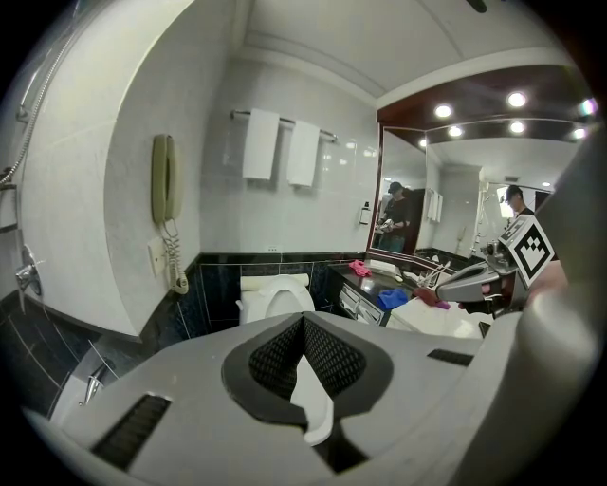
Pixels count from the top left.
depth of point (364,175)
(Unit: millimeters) around 949 millimeters
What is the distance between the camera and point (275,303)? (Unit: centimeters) around 68.8 centimeters
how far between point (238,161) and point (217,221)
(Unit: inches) around 13.0 inches
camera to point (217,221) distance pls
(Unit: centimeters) around 69.2 centimeters
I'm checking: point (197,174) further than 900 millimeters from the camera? no
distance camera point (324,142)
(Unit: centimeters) around 78.8 centimeters
